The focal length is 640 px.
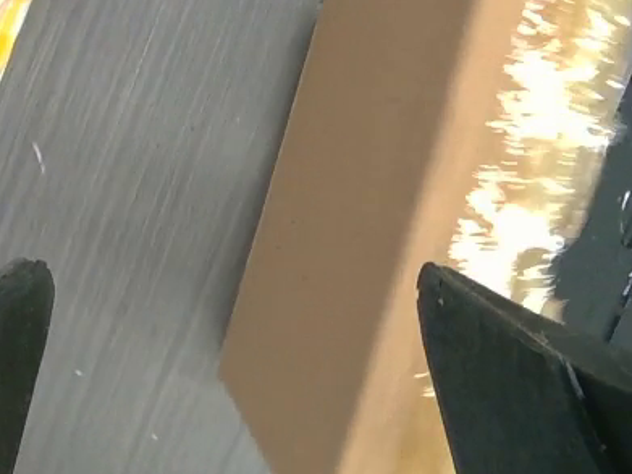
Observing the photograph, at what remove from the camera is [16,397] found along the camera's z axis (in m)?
0.123

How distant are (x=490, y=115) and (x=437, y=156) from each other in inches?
0.87

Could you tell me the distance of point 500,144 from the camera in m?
0.221

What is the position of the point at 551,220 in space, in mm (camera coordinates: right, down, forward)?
(81, -6, 228)

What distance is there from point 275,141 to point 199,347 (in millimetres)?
160

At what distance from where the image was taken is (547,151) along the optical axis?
22.4 cm

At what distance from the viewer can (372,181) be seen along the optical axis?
0.271 meters

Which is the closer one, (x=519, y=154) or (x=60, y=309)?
(x=519, y=154)

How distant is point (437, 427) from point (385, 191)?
8.9 centimetres

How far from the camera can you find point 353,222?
280 mm

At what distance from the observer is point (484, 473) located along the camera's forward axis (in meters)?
0.116

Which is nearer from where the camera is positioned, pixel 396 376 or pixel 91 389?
pixel 396 376

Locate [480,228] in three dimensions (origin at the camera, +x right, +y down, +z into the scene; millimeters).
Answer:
(56, -3, 225)

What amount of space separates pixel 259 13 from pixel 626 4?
0.900ft

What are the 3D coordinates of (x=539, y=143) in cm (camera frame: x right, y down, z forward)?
(7.5, -3.2, 22.3)

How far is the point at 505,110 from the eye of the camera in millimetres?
220

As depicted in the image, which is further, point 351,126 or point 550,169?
point 351,126

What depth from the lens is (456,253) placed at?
0.739ft

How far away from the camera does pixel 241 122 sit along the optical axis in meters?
0.452

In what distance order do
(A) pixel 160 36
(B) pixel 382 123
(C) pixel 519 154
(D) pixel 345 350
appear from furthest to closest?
(A) pixel 160 36
(B) pixel 382 123
(D) pixel 345 350
(C) pixel 519 154

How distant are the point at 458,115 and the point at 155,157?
280 mm

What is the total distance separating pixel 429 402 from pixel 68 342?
0.316 m

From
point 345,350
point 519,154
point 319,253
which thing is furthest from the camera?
point 319,253
